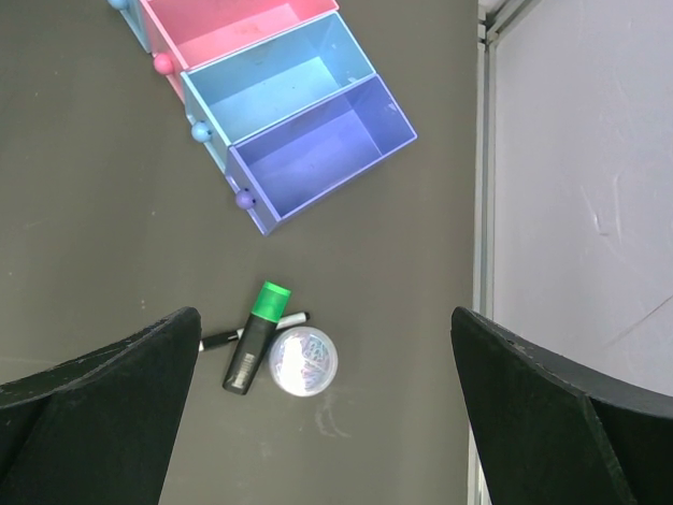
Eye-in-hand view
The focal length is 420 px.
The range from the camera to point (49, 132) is 15.1 in.
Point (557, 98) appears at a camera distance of 18.8 in.
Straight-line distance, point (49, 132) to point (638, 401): 18.3 in.
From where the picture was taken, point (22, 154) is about 14.8 in away.
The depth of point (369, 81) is 15.9 in.
